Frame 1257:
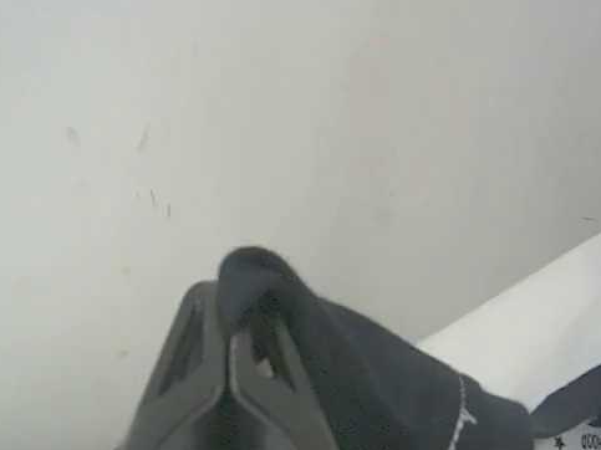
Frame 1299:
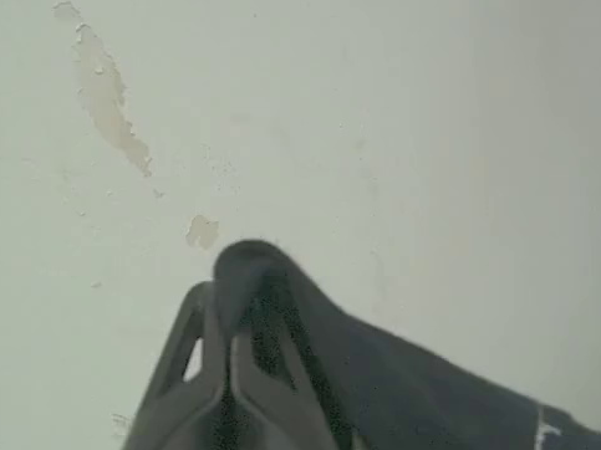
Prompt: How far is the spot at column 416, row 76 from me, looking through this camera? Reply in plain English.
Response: About 44.1 cm from the camera.

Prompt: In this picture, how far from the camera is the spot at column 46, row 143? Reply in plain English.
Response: The spot at column 46, row 143 sits about 34.1 cm away.

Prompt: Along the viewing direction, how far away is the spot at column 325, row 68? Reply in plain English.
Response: Depth: 41.3 cm.

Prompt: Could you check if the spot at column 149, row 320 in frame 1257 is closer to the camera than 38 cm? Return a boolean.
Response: false

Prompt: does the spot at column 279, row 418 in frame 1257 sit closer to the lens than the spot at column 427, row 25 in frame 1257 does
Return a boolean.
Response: true

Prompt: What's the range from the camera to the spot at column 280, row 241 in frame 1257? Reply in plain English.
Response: 64.5 cm from the camera.

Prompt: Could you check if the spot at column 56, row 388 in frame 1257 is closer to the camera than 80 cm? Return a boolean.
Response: true

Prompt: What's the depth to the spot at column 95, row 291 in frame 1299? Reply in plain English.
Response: The depth is 34.9 cm.

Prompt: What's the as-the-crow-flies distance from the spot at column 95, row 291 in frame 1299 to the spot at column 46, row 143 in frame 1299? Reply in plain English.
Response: Best guess: 9.0 cm.

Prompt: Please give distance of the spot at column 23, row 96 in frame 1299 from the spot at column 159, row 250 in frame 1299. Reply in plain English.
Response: Close to 11.9 cm.

